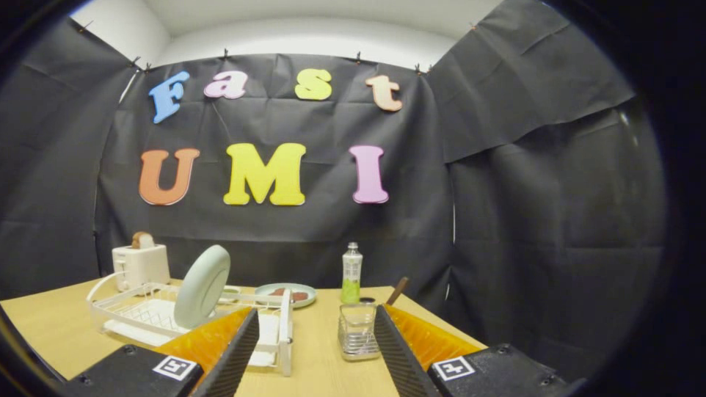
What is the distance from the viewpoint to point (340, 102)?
1127 mm

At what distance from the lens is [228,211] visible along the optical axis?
0.887 metres

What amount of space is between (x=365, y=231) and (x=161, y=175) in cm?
97.9

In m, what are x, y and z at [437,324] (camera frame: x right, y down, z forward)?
(0.209, 0.323, 0.445)

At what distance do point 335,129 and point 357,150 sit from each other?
15.9 cm

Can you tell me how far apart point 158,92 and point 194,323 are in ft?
4.216

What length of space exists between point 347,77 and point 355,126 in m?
0.379

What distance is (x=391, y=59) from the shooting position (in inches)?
49.45

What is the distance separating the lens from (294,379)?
239 millimetres

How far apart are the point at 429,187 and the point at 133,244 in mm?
1249

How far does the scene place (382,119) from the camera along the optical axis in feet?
3.777

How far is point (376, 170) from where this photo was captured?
3.556ft

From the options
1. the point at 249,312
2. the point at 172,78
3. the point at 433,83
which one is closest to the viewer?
the point at 249,312

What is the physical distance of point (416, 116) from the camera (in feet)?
3.902

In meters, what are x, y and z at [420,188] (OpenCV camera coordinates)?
(0.330, -0.057, 1.115)

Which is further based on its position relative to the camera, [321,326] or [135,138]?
[135,138]

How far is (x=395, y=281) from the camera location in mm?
1018

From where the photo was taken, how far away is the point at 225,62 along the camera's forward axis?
95.0 centimetres

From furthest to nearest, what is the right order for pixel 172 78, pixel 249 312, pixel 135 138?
pixel 172 78, pixel 135 138, pixel 249 312

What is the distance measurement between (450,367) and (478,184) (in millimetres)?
1015

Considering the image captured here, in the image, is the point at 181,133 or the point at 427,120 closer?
the point at 181,133

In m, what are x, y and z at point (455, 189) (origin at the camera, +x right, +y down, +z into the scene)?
(0.512, -0.058, 1.100)
